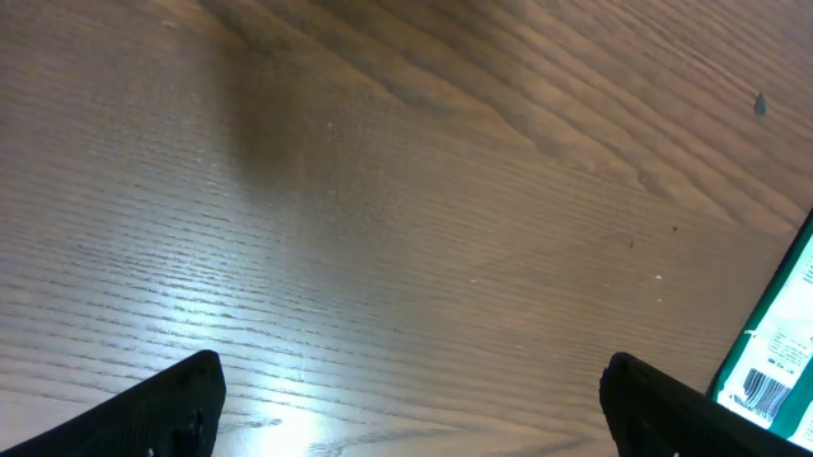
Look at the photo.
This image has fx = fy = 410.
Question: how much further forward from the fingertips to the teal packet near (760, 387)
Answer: 16.4 centimetres

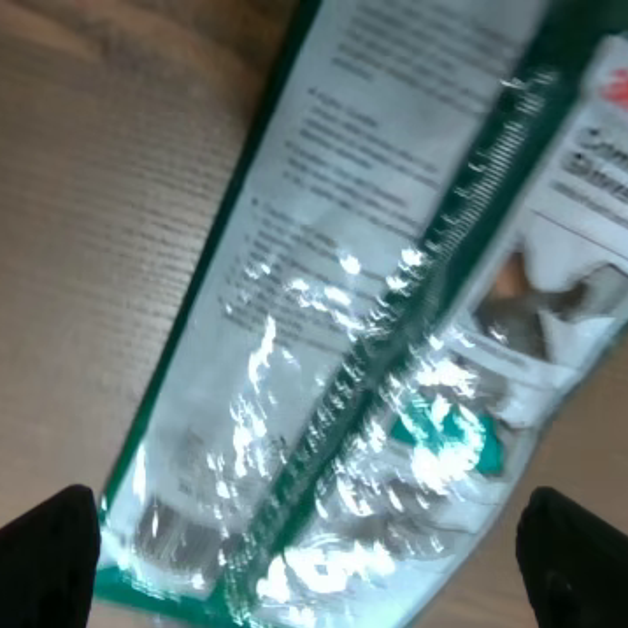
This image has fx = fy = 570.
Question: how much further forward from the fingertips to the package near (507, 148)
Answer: 8.6 centimetres

